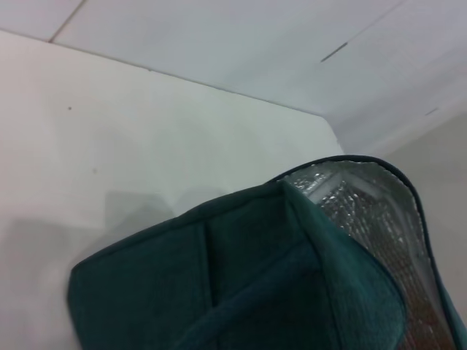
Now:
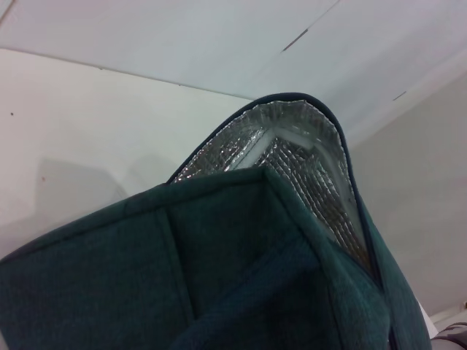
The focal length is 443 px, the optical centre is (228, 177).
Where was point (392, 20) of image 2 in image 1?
[431, 38]
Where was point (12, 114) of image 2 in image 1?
[71, 108]
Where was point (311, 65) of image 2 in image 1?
[348, 77]
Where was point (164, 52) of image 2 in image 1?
[209, 57]
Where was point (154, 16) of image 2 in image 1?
[204, 24]
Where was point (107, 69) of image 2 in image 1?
[155, 71]
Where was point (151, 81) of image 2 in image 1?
[193, 84]
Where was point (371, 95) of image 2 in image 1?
[403, 109]
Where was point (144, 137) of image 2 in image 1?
[185, 137]
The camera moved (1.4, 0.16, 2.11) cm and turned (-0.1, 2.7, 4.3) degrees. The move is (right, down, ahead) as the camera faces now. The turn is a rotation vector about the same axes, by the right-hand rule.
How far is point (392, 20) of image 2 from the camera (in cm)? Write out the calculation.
In image 1: (431, 38)
Lens distortion: small
With the camera's turn undone = (431, 38) rotated by (0.1, -2.7, -4.3) degrees = (396, 26)
Disparity in y = 26 - 20 = 6 px, too small to triangulate
Estimated depth: about 69.4 cm
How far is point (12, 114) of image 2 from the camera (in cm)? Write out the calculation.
In image 1: (71, 108)
Lens distortion: small
With the camera's turn undone = (71, 108) rotated by (0.1, -2.7, -4.3) degrees = (42, 119)
Disparity in x = 42 - 12 = 30 px
Pixels from centre = 42 - 228 = -186 px
Depth = (focal length * move right - pixels from centre * move ahead) / disparity = (443 * 1.4 - (-186) * 2.11) / 30 = (620.2 - (-392.46)) / 30 = 1012.66 / 30 = 33.8 cm
